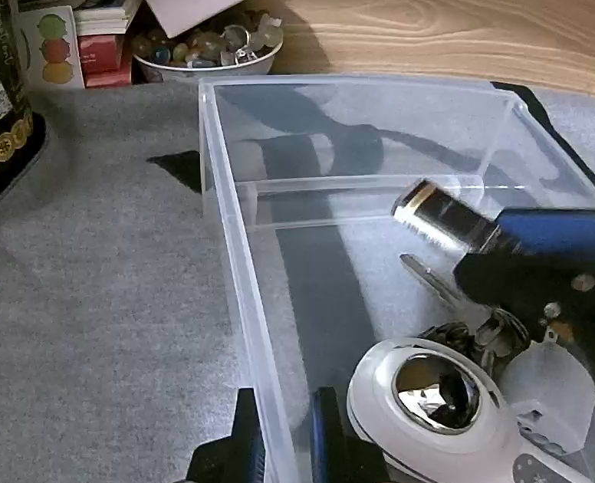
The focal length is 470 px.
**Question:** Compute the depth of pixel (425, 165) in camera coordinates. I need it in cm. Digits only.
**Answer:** 23.9

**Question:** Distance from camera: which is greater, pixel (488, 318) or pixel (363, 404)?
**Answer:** pixel (488, 318)

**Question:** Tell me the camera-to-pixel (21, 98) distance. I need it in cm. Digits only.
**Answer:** 20.0

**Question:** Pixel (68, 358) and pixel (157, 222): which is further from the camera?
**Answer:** pixel (157, 222)

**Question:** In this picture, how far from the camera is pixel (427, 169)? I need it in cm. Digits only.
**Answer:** 24.2

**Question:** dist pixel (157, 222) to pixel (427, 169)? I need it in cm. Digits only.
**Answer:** 14.2

